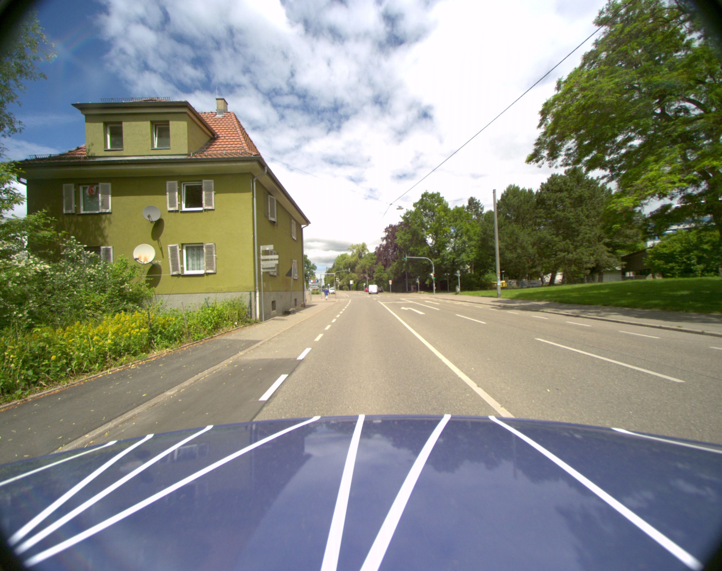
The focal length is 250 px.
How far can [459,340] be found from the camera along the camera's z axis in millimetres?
7376

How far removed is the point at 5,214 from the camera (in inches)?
183

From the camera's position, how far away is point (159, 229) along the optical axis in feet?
35.7

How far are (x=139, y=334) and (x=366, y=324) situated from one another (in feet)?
24.0

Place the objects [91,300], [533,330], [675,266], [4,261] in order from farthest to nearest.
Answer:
1. [675,266]
2. [533,330]
3. [91,300]
4. [4,261]

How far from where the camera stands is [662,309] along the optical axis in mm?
10836

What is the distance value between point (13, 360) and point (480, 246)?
4522 centimetres

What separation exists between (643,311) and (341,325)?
44.1ft

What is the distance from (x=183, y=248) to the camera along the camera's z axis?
36.1ft

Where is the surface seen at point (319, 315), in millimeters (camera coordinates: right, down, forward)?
(-2614, 1659, 15350)

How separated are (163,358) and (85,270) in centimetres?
432

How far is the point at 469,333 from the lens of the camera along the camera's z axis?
8402mm

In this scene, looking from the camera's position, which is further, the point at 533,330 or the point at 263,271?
the point at 263,271

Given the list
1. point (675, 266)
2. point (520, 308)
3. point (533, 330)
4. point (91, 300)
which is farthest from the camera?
point (675, 266)

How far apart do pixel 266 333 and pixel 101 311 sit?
14.6 feet

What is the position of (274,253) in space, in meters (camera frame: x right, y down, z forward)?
(-4.66, -1.86, 13.41)

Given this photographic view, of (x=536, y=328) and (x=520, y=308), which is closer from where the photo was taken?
(x=536, y=328)

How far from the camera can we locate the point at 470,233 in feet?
142

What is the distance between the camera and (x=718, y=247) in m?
10.5

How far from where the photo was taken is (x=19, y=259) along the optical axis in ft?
15.2

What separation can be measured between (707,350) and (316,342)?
9614 mm

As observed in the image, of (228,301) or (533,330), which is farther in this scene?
(228,301)

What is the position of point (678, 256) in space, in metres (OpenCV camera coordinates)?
(28.29, -2.88, 22.66)
